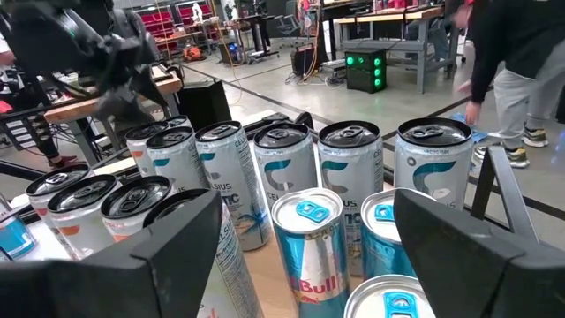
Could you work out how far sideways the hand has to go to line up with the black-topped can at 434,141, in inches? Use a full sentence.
The lateral offset of the black-topped can at 434,141 from the gripper fingertips is 4.0 inches right.

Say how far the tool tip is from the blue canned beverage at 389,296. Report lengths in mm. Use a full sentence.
The blue canned beverage at 389,296 is located 68 millimetres from the end effector's fingertips.

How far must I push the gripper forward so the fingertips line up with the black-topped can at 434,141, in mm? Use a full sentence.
The along-axis distance from the fingertips to the black-topped can at 434,141 works out to 106 millimetres.

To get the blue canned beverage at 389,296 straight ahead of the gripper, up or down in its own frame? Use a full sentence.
In the gripper's own frame, the vertical direction toward the blue canned beverage at 389,296 is down.

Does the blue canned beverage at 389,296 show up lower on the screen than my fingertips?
Yes.

